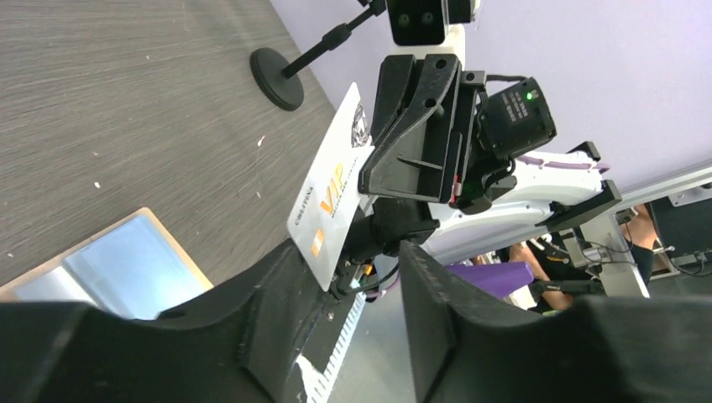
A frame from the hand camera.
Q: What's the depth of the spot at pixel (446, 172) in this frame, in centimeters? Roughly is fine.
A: 25
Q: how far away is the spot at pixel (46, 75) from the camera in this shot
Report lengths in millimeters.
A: 296
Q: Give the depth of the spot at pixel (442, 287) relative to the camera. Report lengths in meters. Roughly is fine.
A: 0.09
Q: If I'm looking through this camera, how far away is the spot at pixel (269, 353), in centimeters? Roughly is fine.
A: 10
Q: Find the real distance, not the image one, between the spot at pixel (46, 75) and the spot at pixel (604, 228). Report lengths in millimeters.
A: 1053
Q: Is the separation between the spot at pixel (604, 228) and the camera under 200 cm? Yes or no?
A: Yes.
